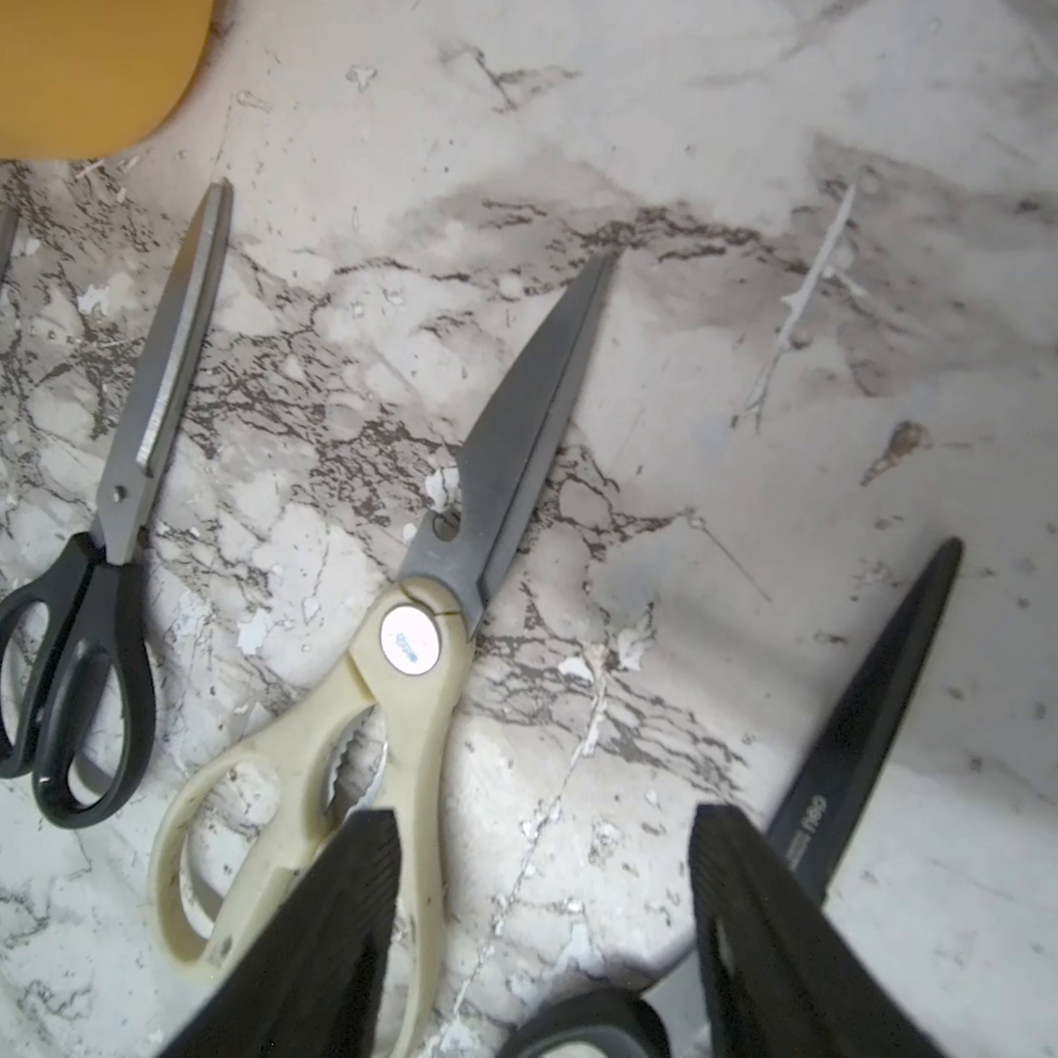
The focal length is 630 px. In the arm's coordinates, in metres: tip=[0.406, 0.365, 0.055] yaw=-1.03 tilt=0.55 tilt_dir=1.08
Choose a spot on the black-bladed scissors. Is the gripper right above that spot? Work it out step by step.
Black-bladed scissors: at (649, 1024)
Going straight down, the gripper lands at: (584, 748)
Gap right in the image ≈ 0.015 m
Gap up in the image ≈ -0.050 m
Image right, in the arm's axes = (cos(yaw), sin(yaw)) = (cos(-1.03), sin(-1.03)) = (0.515, -0.857)
Image up, in the arm's axes = (-sin(yaw), cos(yaw)) = (0.857, 0.515)
Move = gap right * image right + gap up * image up = 0.015 * (0.515, -0.857) + (-0.050) * (0.857, 0.515) = (-0.035, -0.039) m
Goal = tip + move = (0.406, 0.365) + (-0.035, -0.039) = (0.371, 0.326) m
Distance to move = sqrt((-0.035)^2 + (-0.039)^2) = 0.052 m
Lined up (within 0.02 m)? 0.052 >= 0.02, so no
